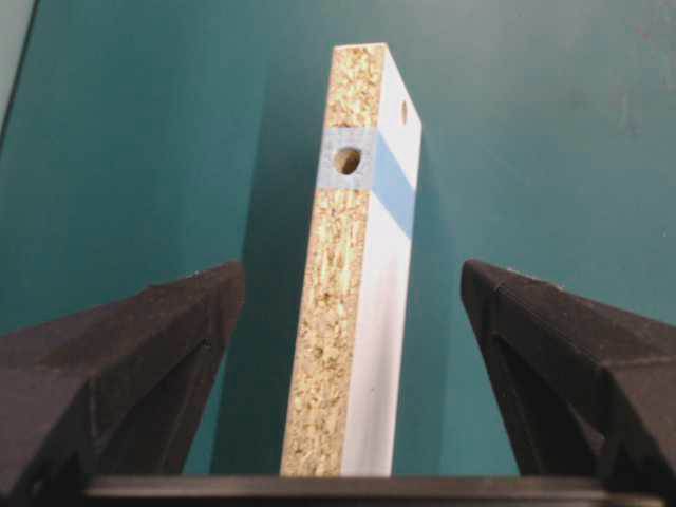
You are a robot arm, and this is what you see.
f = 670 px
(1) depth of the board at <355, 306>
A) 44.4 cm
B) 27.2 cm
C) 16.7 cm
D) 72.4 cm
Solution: C)
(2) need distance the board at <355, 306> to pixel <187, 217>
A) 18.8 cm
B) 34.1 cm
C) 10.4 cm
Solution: C)
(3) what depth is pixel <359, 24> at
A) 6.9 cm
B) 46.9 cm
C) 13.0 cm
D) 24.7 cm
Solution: D)
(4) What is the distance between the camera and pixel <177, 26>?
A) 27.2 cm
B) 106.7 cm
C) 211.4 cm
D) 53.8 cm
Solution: A)
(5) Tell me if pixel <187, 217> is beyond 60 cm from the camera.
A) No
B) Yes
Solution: A)
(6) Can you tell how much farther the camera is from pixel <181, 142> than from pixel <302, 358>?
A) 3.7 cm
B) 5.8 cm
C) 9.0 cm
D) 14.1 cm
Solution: C)
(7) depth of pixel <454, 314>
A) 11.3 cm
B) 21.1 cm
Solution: B)
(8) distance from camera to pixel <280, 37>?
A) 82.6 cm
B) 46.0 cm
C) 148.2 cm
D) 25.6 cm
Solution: D)
